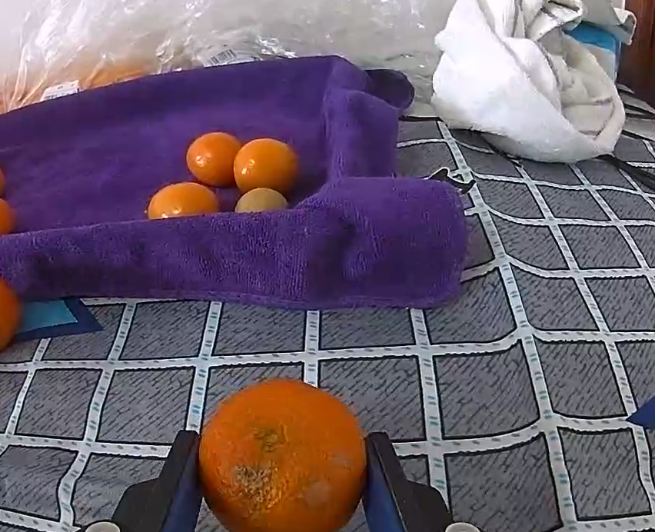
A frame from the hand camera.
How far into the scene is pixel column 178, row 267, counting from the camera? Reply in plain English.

I'd estimate 19.9 cm.

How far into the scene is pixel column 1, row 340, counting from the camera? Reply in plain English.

I'd estimate 18.7 cm.

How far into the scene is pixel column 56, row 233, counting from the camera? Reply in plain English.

I'd estimate 19.6 cm.

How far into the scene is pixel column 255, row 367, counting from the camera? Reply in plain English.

I'd estimate 17.6 cm.

